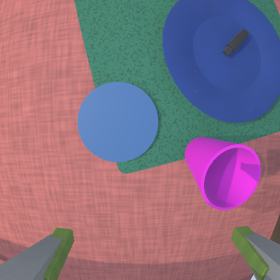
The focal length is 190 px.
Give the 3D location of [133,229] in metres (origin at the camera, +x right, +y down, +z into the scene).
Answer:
(-0.010, 0.137, 0.268)

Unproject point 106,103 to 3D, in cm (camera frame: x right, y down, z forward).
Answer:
(-4.0, -4.5, 22.4)

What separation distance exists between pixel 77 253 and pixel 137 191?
16.4 centimetres

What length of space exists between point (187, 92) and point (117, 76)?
0.087 meters

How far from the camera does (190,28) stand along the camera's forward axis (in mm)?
207

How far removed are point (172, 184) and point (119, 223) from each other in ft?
0.330

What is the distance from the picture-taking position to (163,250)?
28.0 cm

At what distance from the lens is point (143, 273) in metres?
0.291

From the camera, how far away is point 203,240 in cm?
28.2

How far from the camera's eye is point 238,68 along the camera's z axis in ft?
0.730

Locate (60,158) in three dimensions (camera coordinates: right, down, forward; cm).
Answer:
(-10.9, 2.4, 24.0)

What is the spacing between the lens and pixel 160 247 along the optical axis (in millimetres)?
279

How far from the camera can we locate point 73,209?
25.6 centimetres

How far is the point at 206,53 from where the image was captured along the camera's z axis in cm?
21.7

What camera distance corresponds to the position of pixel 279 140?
25.2 cm
